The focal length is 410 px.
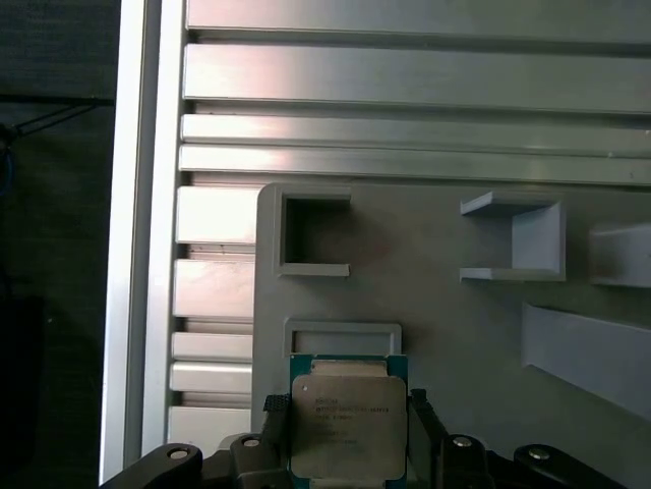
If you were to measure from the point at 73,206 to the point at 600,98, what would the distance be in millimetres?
1193

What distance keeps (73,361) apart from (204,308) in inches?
41.73

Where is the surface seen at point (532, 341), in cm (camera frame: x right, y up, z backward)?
(10.7, -4.8, -20.6)

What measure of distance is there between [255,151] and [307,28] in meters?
0.075

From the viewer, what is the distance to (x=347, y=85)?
0.730ft

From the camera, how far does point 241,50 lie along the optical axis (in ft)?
0.733

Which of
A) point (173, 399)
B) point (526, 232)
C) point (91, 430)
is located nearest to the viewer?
point (526, 232)

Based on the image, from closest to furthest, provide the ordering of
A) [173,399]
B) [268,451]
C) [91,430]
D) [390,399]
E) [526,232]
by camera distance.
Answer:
[268,451], [390,399], [526,232], [173,399], [91,430]

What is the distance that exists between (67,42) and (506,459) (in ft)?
4.593

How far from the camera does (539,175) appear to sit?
220mm

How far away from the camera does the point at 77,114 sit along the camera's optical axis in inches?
39.35

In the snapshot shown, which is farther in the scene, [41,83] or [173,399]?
[41,83]

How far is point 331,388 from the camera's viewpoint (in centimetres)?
14.8

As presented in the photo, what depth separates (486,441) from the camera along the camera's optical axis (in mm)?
209

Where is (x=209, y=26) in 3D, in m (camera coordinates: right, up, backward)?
(-0.064, 0.124, -0.224)

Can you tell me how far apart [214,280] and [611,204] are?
0.716ft

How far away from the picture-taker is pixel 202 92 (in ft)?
0.731

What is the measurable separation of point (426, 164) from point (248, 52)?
4.59 inches

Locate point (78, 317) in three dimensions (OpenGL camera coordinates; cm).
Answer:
(-64.9, -18.2, -106.2)

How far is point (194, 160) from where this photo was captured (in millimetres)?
222

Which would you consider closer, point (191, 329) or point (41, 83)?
point (191, 329)

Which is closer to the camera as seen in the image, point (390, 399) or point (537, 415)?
point (390, 399)

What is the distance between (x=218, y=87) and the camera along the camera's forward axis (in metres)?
0.223
